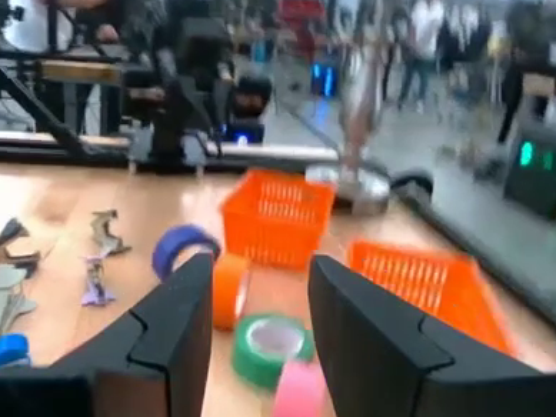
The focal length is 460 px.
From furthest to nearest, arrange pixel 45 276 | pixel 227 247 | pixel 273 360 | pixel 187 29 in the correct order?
1. pixel 187 29
2. pixel 227 247
3. pixel 45 276
4. pixel 273 360

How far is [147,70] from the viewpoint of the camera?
0.53 m

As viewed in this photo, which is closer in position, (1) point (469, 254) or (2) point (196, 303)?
(2) point (196, 303)

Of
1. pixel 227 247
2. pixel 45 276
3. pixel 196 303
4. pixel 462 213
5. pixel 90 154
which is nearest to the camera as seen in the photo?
pixel 196 303

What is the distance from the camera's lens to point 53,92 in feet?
6.50

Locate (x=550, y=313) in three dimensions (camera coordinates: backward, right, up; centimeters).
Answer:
(-47.0, 25.4, -9.8)

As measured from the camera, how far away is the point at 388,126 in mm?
4536

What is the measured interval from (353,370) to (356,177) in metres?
0.61

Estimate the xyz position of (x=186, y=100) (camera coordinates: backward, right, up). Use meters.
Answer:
(-0.532, -0.107, 0.126)

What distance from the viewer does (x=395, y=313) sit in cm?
7.7

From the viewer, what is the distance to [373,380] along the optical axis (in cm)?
7.4

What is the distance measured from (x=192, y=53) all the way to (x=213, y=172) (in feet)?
0.82

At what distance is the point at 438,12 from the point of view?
4.28 meters

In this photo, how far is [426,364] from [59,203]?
602mm

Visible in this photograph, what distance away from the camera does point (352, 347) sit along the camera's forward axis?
82 mm

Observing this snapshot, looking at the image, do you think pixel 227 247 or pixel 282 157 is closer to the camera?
pixel 227 247

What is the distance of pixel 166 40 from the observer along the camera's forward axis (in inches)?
22.29

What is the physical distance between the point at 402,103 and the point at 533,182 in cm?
177.3

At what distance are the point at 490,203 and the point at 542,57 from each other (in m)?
1.24

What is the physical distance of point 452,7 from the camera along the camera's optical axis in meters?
4.17

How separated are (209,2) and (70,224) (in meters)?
0.33

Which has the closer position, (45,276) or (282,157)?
(45,276)

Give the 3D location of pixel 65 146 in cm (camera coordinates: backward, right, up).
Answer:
(-70.2, -33.8, 9.9)
